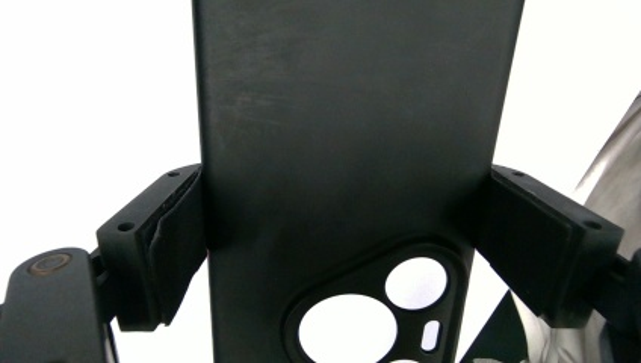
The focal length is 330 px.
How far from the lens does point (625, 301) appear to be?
6.1cm

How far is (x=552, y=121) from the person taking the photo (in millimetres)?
196

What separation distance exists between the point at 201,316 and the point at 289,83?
198 millimetres

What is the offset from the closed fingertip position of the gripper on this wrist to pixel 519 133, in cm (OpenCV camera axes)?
(11.0, -3.1, 8.5)

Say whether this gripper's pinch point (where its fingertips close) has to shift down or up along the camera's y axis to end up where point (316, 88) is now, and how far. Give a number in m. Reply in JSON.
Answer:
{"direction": "up", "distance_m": 0.023}

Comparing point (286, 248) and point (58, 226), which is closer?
point (286, 248)

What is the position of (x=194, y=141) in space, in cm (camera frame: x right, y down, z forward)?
(-7.3, -2.3, 19.0)

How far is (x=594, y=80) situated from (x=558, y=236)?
0.592 feet

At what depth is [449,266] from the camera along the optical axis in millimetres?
89

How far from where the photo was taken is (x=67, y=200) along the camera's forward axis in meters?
0.195

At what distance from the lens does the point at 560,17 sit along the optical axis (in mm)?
180

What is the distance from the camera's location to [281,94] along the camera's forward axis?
0.246 feet

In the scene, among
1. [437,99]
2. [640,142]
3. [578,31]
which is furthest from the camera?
[640,142]

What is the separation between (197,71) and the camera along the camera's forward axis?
0.076m

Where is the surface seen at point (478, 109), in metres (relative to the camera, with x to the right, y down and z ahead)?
(0.038, -0.017, 0.079)

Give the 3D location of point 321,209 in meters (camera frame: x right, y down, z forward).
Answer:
(0.000, 0.007, 0.083)

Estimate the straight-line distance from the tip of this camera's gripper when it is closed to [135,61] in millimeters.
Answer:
145

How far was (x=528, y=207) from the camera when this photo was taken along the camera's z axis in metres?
0.074

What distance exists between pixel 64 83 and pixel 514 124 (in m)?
0.258

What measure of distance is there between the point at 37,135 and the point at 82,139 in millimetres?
25

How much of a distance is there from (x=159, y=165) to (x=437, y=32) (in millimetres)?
172

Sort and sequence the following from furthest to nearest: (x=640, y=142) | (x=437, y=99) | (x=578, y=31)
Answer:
1. (x=640, y=142)
2. (x=578, y=31)
3. (x=437, y=99)

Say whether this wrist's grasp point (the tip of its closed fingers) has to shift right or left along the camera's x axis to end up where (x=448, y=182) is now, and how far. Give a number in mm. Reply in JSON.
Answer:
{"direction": "right", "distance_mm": 23}

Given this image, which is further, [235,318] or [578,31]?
[578,31]

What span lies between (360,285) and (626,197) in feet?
0.924

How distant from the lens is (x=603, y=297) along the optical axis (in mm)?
65
